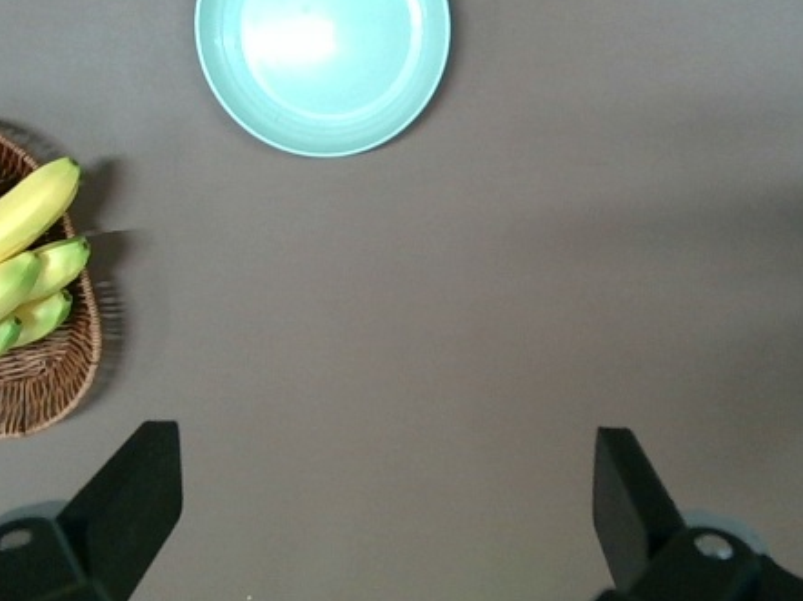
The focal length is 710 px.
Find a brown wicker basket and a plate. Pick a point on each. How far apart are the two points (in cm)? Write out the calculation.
Brown wicker basket: at (17, 394), depth ≈ 62.0 cm
Plate: at (324, 17), depth ≈ 56.3 cm
Offset across the image ≈ 42.6 cm
Depth offset = 62.0 - 56.3 = 5.7 cm
Distance = sqrt(offset across the image^2 + depth offset^2) = sqrt(42.6^2 + 5.7^2) = 43.0 cm
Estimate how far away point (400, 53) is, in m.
0.566
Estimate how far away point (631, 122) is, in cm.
58.2
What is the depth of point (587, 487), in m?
0.644
